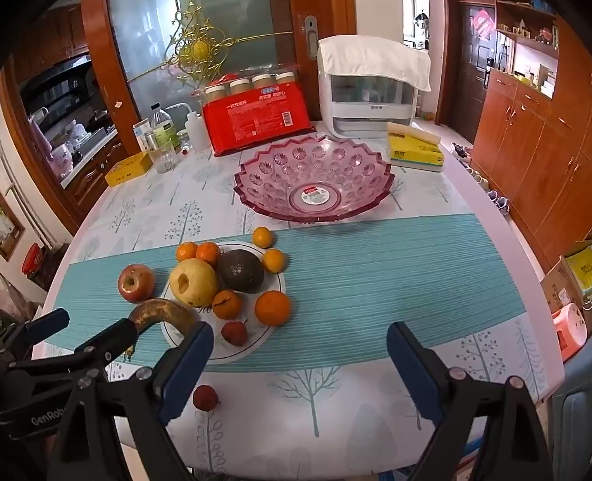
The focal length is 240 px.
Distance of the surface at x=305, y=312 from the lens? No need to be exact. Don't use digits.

twelve inches

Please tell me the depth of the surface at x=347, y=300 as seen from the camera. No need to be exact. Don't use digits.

twelve inches

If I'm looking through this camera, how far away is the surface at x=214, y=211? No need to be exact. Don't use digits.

eighteen inches

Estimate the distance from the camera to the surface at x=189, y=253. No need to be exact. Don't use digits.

fourteen inches

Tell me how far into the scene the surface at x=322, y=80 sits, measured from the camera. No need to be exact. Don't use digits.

twenty inches

